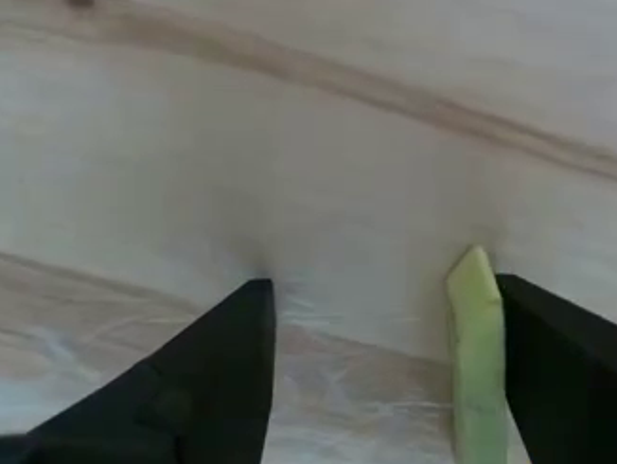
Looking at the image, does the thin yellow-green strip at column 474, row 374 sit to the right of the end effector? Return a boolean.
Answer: True
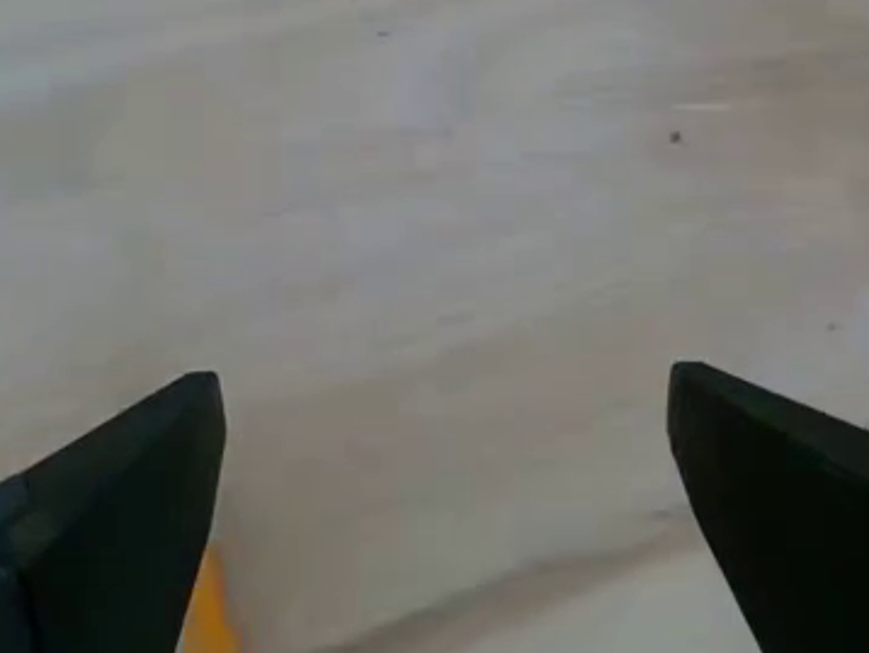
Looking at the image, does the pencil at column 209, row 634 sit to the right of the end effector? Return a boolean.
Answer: False
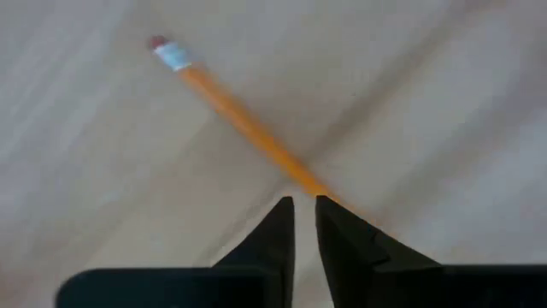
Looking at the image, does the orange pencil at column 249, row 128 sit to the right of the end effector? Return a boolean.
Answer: False
